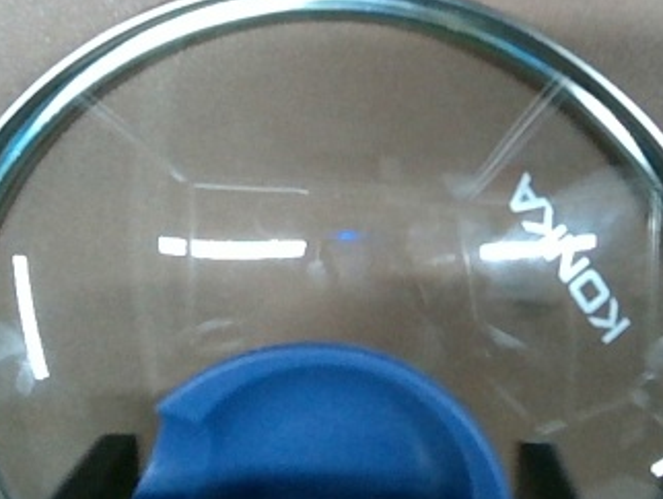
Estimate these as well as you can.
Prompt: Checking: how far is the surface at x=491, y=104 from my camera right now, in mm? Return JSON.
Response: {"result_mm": 158}

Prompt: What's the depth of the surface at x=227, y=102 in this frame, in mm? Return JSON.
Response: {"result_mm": 161}

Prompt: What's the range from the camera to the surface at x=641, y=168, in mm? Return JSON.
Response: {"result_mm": 159}

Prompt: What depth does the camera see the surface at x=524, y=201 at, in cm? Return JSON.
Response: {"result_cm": 16.3}

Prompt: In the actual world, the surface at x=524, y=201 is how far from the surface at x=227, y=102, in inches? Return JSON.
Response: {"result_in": 2.5}

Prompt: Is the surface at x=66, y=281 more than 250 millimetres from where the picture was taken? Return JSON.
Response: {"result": false}

